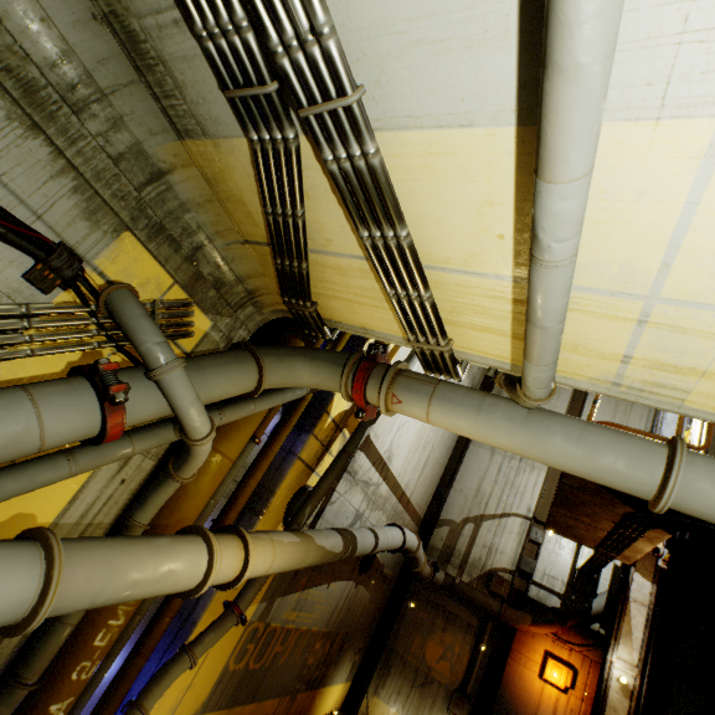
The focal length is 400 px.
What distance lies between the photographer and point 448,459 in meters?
15.4

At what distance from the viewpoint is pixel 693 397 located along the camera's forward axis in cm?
288

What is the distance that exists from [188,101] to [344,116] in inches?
56.6

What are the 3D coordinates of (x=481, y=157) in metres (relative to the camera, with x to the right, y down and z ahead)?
(0.68, -1.10, 2.23)

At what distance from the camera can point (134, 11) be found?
8.43 ft

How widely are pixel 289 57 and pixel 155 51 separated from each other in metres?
1.22

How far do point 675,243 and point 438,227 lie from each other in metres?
1.32

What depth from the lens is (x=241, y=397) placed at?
4.83 metres

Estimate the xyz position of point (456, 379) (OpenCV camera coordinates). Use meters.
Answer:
(1.00, 0.23, 4.03)

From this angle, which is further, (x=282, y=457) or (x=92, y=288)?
(x=282, y=457)

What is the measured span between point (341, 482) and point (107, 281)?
6.06 meters

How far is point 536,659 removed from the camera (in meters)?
11.4

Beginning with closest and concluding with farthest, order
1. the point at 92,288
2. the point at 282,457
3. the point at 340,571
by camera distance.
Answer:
the point at 92,288 → the point at 282,457 → the point at 340,571

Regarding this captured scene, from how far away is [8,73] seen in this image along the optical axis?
2.71 metres

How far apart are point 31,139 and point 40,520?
3111 mm

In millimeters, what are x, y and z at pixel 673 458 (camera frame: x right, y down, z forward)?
(2439, 788, 3054)

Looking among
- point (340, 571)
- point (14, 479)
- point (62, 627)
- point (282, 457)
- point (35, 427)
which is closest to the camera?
point (35, 427)

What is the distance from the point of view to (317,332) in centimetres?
481

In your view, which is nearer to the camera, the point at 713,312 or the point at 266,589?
the point at 713,312

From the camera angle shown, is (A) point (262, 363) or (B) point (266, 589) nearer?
(A) point (262, 363)

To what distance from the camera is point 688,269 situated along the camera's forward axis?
7.11ft

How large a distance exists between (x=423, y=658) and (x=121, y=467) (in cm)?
1251

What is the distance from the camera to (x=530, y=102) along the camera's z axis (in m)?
1.91
